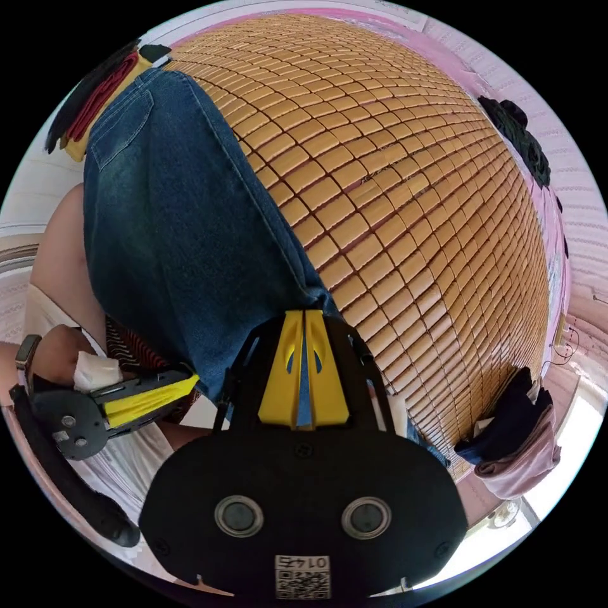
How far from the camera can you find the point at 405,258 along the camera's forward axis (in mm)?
201

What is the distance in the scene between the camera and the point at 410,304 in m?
0.216

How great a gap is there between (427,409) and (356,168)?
1.347ft

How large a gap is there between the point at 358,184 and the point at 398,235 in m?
0.080

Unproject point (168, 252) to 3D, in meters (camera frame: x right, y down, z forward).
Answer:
(-0.152, -0.065, 0.154)

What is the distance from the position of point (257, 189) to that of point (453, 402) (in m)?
0.492

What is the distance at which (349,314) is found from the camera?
0.210 metres

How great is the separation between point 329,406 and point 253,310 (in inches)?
5.32

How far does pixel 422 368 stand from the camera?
241 mm

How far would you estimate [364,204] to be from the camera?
0.181 m

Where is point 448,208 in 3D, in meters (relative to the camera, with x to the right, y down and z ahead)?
(0.221, -0.159, 0.193)

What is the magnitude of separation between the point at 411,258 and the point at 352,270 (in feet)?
0.283

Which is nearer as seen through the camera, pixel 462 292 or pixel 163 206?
pixel 163 206

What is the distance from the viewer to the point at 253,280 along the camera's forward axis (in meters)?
0.171

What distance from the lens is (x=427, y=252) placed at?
204 mm

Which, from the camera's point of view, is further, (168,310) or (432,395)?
(432,395)

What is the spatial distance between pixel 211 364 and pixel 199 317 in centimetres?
5.8

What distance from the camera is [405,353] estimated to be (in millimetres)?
233

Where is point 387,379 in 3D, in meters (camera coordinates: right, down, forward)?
(0.123, 0.103, 0.240)

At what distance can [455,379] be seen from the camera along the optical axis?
0.253 metres
